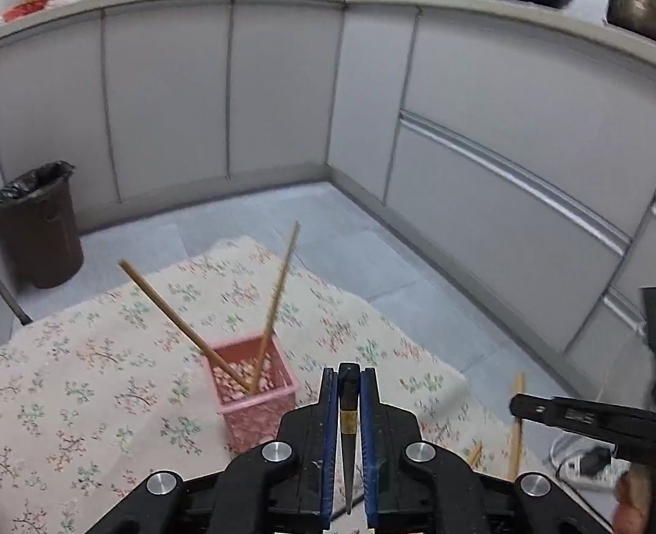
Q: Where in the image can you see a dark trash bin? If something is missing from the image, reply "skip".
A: (x=42, y=228)
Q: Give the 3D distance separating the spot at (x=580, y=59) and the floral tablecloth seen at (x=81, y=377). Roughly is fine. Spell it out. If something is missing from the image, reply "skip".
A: ninety-seven centimetres
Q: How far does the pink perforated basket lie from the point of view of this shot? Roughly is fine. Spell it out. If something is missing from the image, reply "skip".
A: twenty-nine centimetres
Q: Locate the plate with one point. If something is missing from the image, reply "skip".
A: skip
